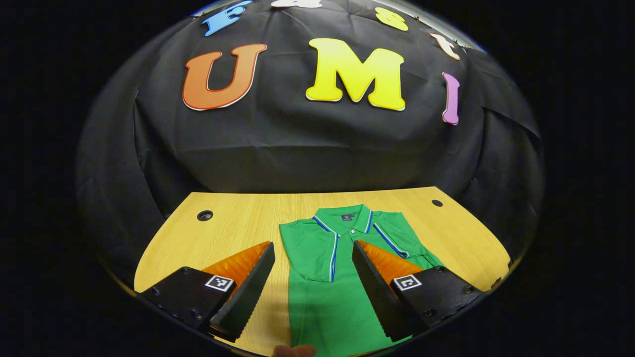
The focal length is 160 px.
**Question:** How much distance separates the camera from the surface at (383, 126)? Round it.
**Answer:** 0.47 meters

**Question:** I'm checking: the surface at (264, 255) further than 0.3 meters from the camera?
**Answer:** no

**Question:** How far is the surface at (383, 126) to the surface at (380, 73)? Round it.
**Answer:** 0.23 meters

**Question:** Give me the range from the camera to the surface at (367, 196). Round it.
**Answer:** 0.55 meters

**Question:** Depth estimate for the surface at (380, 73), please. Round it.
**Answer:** 0.39 meters

